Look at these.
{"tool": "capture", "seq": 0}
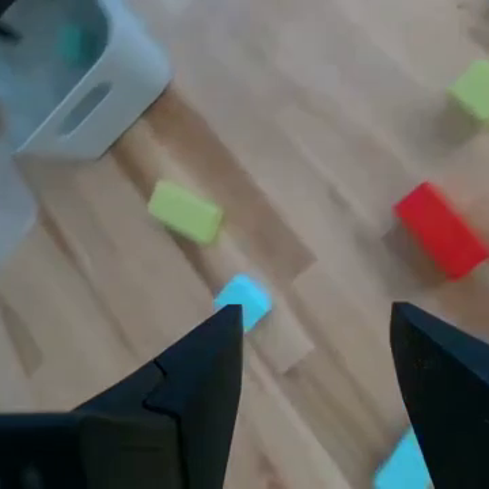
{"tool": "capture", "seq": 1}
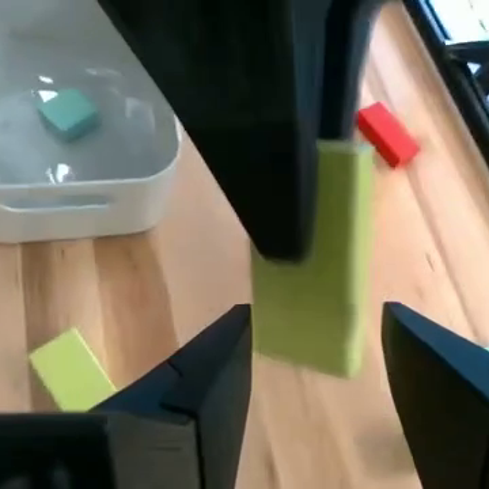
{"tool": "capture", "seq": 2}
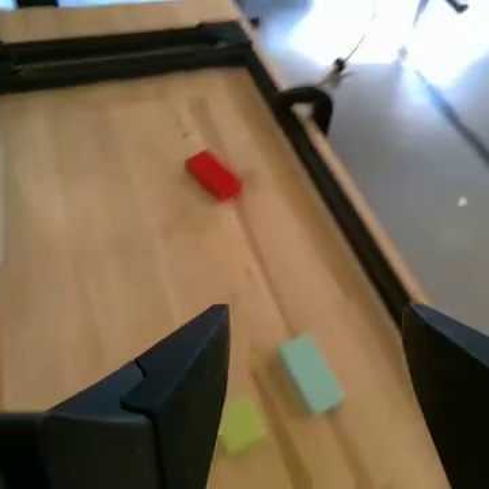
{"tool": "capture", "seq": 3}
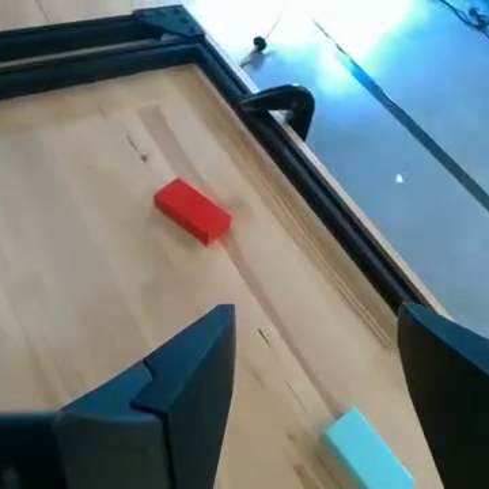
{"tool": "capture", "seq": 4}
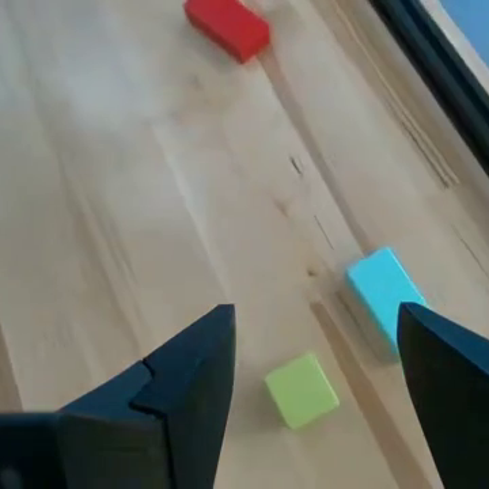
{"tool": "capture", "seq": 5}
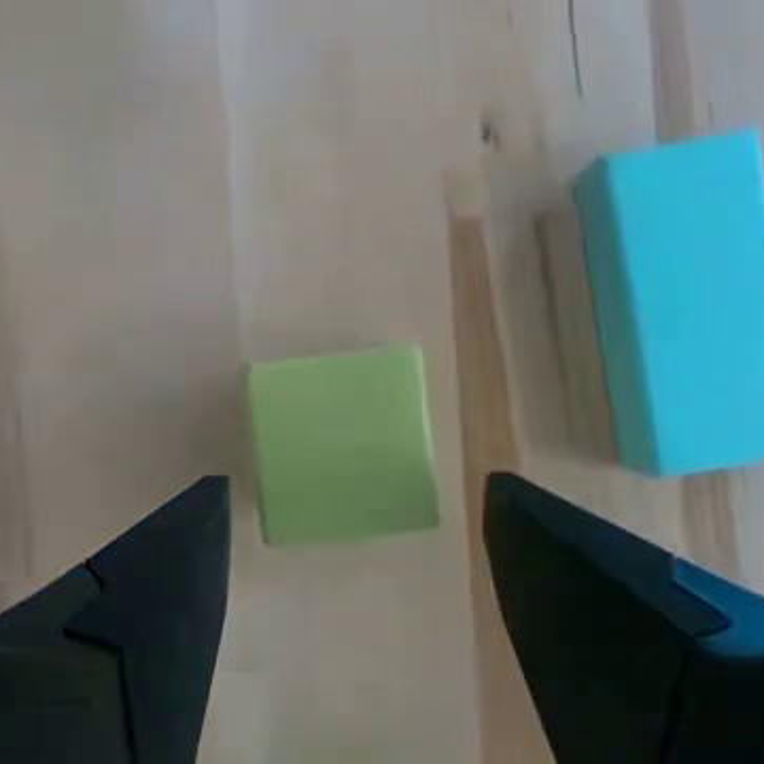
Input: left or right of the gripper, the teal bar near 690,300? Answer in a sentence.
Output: To center on the teal bar near 690,300, the arm must translate right.
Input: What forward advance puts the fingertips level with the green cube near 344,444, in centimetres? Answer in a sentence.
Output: Measured along the approach axis, the fingertips are short of the green cube near 344,444 by 0.8 centimetres.
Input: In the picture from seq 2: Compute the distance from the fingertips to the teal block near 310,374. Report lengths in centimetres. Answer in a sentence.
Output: The gap between the jaw tips and the teal block near 310,374 is about 26.5 centimetres.
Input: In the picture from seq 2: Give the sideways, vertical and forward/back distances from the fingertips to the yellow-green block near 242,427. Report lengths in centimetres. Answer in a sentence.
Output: Relative to the jaws and in their own frame, the yellow-green block near 242,427 is 3.8 centimetres left, 17.7 centimetres down and 15.3 centimetres forward.
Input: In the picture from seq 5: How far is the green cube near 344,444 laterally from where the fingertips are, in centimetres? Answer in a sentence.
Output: The lateral offset of the green cube near 344,444 from the gripper fingertips is 0.3 centimetres left.
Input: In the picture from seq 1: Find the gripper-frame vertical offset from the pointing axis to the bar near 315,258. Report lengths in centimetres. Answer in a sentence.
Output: Seen from the wrist camera, the bar near 315,258 sits off the gripper axis vertically, at 1.6 centimetres up.
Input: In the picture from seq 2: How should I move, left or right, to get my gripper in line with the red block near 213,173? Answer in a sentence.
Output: Horizontally, the red block near 213,173 is offset from the gripper to the left.
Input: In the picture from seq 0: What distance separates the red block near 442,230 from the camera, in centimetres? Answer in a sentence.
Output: The estimated depth of the red block near 442,230 from the camera is 28.2 centimetres.
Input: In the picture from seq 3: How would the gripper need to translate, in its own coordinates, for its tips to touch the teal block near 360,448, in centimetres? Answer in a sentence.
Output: In gripper coordinates, the offset from the fingertips to the teal block near 360,448 is 4.2 centimetres right, 17.5 centimetres down and 13.1 centimetres forward.
